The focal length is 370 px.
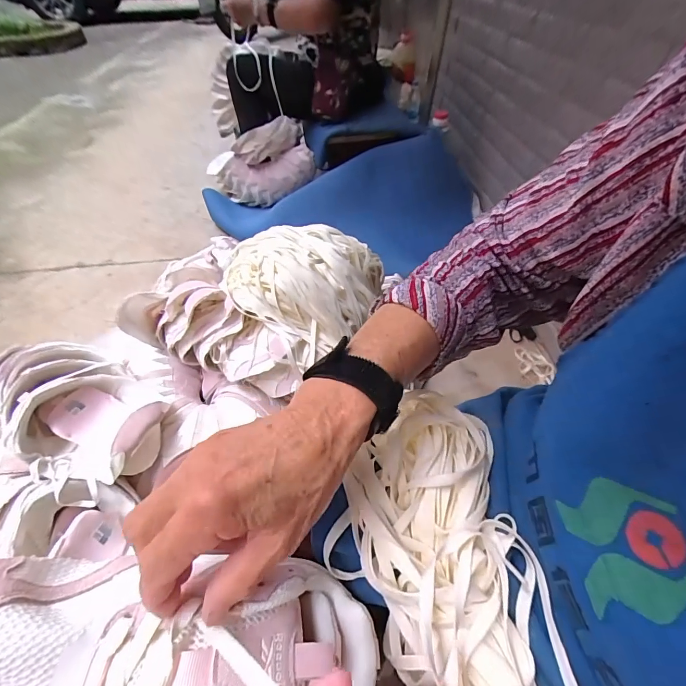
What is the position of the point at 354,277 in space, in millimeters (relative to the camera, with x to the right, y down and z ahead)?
(19, -111, 639)

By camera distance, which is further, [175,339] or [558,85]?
[558,85]

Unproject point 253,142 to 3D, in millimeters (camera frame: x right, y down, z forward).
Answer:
(-340, -764, 1425)

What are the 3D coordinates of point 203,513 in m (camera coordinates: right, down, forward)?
(-0.062, 0.076, 0.168)

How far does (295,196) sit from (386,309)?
126.9 cm

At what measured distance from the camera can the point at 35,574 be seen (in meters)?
0.206

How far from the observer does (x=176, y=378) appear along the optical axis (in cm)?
75.2

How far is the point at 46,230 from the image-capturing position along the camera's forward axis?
146.6 cm

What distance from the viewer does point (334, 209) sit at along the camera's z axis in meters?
1.399

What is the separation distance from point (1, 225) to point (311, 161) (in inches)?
47.77

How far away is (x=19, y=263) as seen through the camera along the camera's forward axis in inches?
52.05

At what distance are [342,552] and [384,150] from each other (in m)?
1.367

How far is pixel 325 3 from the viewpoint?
3.937 feet

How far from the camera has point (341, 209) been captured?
54.38 inches

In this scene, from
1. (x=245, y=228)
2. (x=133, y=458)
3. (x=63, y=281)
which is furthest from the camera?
(x=245, y=228)

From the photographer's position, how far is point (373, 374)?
221 millimetres

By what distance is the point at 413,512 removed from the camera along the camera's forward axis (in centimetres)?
27.9

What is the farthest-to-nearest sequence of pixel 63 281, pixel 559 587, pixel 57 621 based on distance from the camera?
pixel 63 281, pixel 559 587, pixel 57 621

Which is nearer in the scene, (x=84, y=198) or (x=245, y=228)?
(x=245, y=228)

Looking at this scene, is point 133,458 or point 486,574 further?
point 133,458

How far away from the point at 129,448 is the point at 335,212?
1100 mm

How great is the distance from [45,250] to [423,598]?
1.693 meters

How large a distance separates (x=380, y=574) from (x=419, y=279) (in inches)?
8.31
